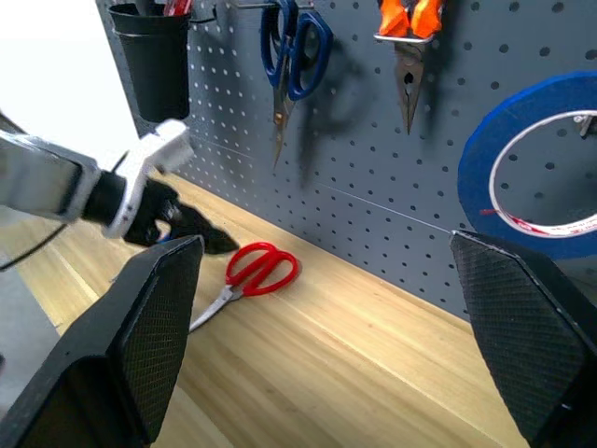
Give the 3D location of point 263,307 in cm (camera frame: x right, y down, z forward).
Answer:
(-3.5, 9.6, 42.3)

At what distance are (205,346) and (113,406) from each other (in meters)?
0.349

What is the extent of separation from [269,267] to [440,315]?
207 millimetres

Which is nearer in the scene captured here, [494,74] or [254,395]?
[494,74]

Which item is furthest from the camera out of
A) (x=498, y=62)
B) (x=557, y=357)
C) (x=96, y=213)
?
(x=96, y=213)

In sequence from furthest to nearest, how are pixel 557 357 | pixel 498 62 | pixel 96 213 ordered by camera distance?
pixel 96 213 > pixel 498 62 > pixel 557 357

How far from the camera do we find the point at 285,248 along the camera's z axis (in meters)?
0.491

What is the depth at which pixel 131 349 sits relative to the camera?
0.062m

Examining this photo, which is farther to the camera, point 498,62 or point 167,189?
point 167,189

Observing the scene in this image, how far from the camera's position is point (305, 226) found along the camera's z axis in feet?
1.631

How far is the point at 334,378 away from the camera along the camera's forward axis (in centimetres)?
34.5

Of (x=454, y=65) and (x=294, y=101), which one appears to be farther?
(x=294, y=101)

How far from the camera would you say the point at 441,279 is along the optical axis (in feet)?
1.267

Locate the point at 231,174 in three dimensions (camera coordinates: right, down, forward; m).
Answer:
(-0.096, -0.076, 0.564)

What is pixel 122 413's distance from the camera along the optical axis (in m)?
0.064

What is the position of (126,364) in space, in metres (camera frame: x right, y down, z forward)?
(-0.028, 0.023, 0.061)

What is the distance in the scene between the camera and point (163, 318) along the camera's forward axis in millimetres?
74

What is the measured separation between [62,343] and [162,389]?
0.073ft

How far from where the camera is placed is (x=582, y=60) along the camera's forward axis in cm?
21.7

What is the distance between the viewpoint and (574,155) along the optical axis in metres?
0.247

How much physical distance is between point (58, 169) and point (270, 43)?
0.212 metres

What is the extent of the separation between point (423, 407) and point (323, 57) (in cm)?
31.6
